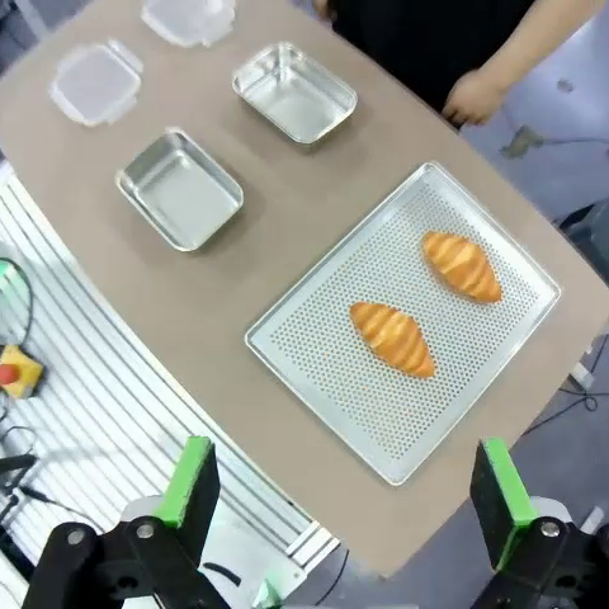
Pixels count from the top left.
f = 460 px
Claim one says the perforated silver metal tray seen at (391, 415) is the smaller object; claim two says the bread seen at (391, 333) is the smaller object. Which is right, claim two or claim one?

claim two

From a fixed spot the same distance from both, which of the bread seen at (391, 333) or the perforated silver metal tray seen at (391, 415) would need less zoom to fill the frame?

the perforated silver metal tray

